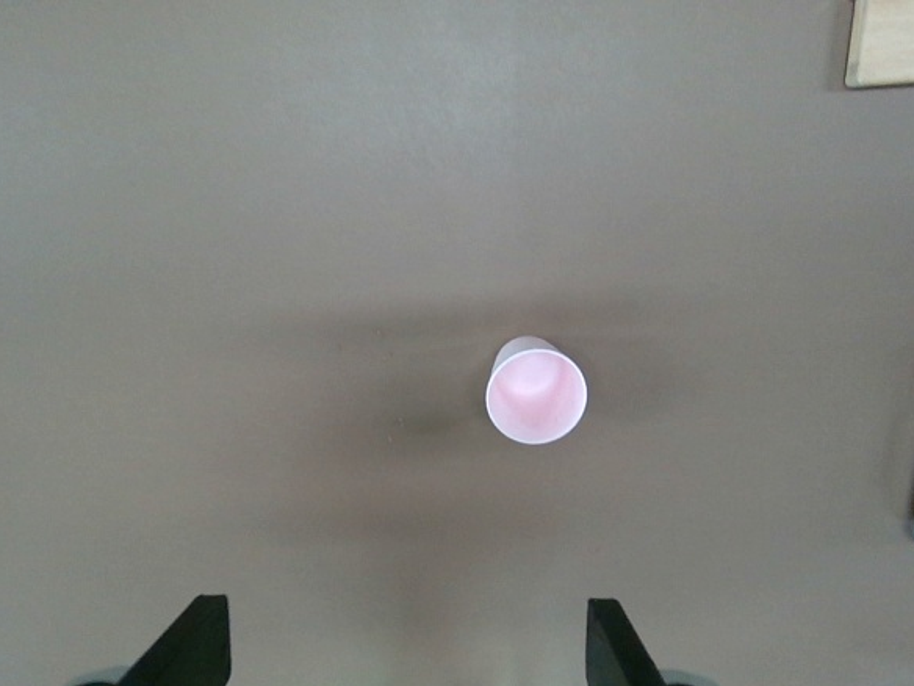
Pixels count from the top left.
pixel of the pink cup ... (537, 393)
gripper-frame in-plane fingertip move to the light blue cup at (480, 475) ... not in frame
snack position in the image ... not in the image
